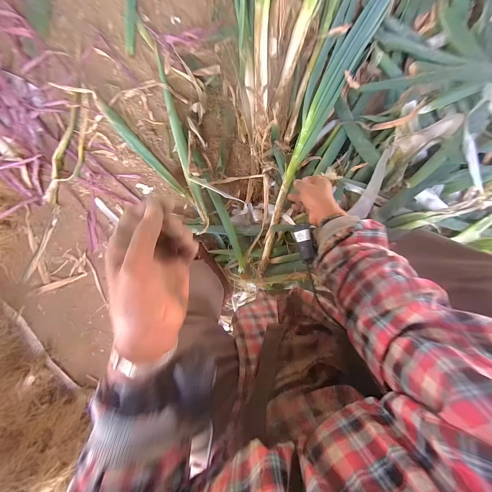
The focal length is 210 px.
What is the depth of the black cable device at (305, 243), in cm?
36.8
